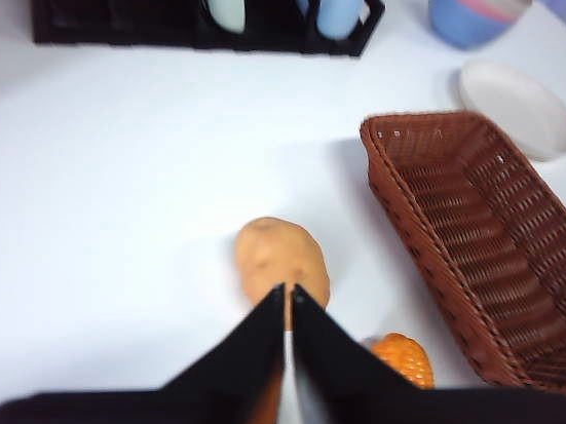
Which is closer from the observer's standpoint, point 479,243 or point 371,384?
point 371,384

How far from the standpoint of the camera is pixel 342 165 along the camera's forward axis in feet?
1.668

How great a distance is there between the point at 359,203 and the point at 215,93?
19.9 cm

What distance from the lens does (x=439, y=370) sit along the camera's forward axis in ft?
1.280

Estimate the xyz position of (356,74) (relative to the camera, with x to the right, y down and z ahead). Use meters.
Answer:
(0.100, -0.187, 0.630)

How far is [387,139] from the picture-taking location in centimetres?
47.6

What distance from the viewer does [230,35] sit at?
55.0cm

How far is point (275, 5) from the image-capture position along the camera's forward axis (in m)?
0.629

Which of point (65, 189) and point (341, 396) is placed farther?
point (65, 189)

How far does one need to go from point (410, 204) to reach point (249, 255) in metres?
0.143

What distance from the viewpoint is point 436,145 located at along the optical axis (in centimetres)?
52.0

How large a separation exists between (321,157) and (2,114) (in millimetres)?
302

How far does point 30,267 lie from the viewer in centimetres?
34.0

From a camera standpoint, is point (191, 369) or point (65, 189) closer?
point (191, 369)

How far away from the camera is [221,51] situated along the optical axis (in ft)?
1.845

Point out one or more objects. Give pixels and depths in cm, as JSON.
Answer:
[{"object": "white plate", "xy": [519, 108], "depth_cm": 70.3}]

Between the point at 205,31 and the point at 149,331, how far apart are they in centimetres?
35.0

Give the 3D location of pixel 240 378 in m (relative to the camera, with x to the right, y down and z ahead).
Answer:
(-0.007, 0.029, 0.082)
